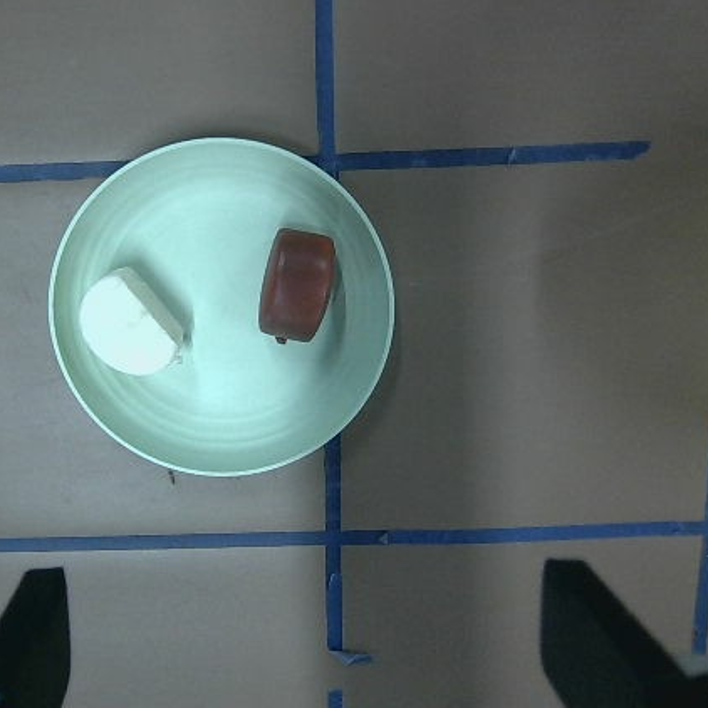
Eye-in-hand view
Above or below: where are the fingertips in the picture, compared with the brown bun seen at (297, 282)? In the picture, the fingertips are below the brown bun seen at (297, 282).
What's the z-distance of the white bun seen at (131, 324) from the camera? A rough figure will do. About 0.44 m.
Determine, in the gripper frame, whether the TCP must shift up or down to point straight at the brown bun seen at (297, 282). You'd move up.
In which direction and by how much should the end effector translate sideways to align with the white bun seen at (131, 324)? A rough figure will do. Roughly 0.07 m to the left.
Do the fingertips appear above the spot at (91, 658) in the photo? Yes.
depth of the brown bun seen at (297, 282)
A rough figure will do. It's roughly 0.43 m from the lens.
